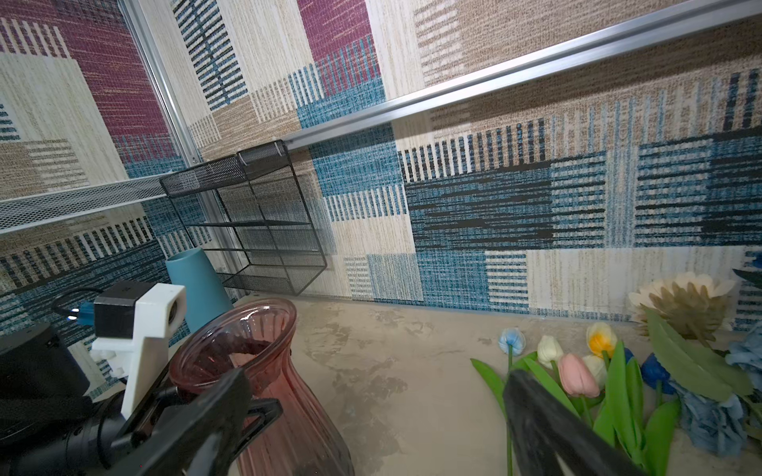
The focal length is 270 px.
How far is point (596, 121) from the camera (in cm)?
37.9
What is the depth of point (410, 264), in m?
0.60
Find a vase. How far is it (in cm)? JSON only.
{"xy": [247, 338], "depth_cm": 26.1}
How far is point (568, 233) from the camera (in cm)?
44.3
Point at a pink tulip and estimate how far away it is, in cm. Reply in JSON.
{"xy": [578, 380], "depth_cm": 30.8}
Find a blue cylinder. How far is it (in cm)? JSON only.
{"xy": [191, 271], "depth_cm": 55.5}
